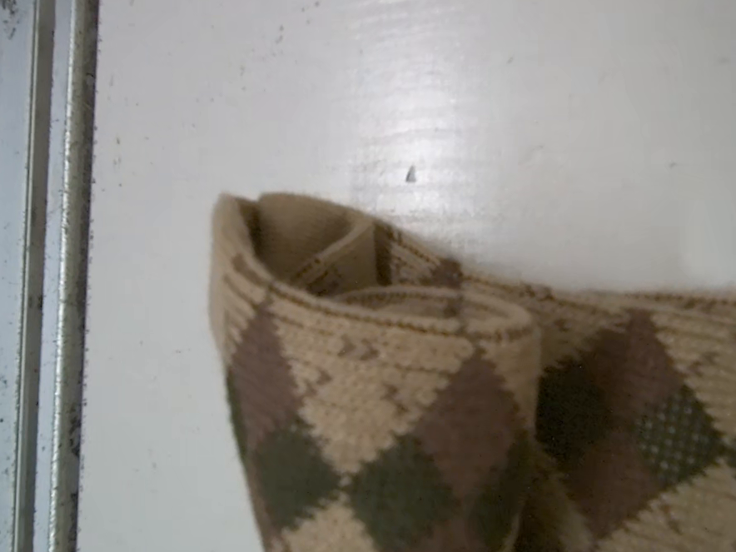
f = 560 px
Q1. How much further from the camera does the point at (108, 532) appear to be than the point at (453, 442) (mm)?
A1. 85 mm

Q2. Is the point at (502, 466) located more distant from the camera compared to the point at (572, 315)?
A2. no

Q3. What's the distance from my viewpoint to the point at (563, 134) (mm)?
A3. 105 mm

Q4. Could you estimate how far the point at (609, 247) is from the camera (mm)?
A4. 100 mm

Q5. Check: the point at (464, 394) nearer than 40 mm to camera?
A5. no

